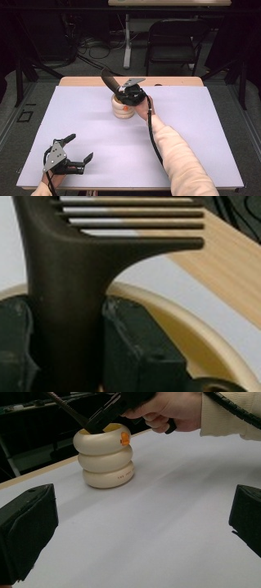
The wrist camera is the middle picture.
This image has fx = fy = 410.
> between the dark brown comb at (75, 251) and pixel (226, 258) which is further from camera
pixel (226, 258)
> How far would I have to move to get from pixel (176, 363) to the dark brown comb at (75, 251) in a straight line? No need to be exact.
33 mm
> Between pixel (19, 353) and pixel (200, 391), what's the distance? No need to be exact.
33 mm
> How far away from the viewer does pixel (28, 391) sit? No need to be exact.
76 mm
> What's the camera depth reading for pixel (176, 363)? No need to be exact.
76 mm
